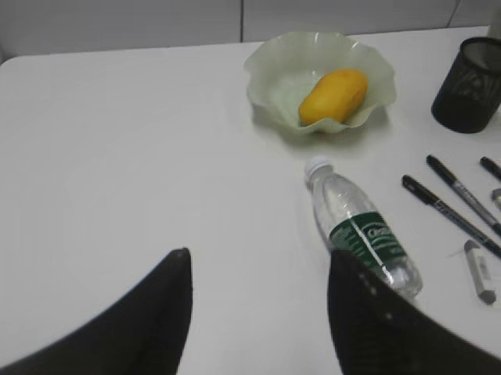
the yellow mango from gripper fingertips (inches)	16.8
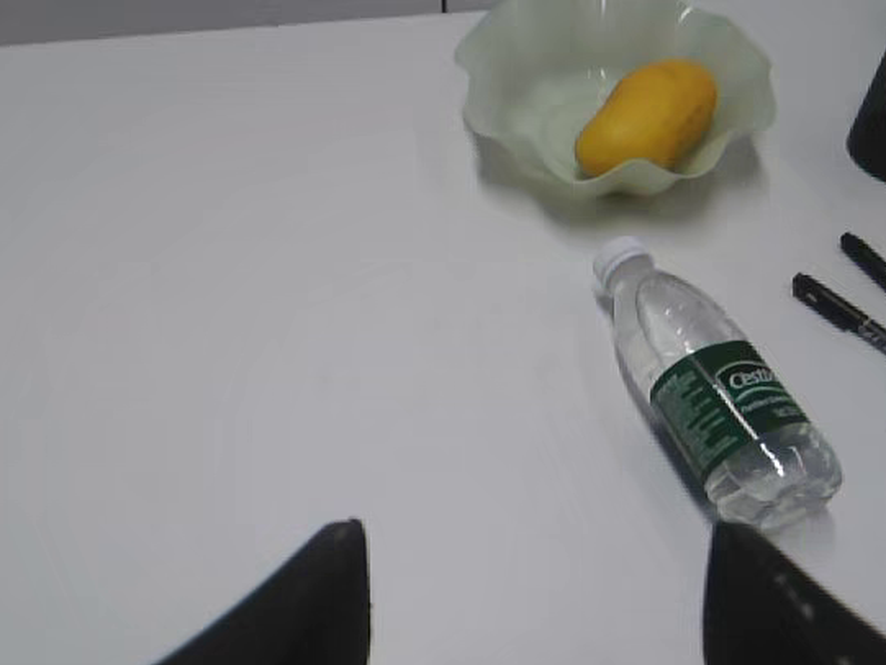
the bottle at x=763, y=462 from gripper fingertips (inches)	10.1
